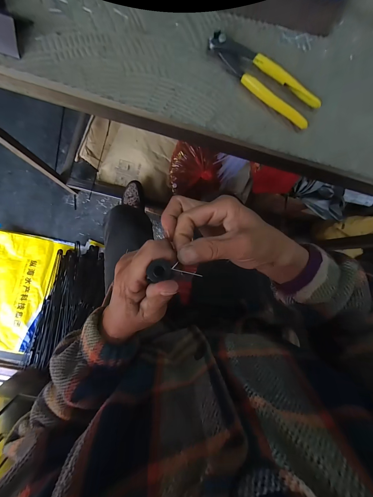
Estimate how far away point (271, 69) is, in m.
0.283
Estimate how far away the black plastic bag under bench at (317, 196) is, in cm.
87.9
